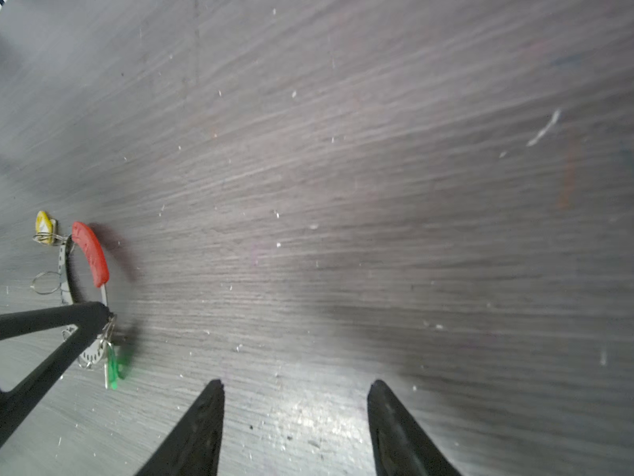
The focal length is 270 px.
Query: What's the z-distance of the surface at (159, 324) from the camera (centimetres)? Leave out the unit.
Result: 17.6
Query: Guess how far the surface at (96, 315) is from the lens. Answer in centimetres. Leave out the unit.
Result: 16.2
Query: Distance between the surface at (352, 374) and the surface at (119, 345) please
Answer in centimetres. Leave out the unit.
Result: 18.8
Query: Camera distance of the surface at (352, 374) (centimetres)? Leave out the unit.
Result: 11.8
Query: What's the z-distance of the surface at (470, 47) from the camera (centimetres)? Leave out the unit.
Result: 10.4
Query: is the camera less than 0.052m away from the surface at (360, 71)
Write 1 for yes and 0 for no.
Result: 0
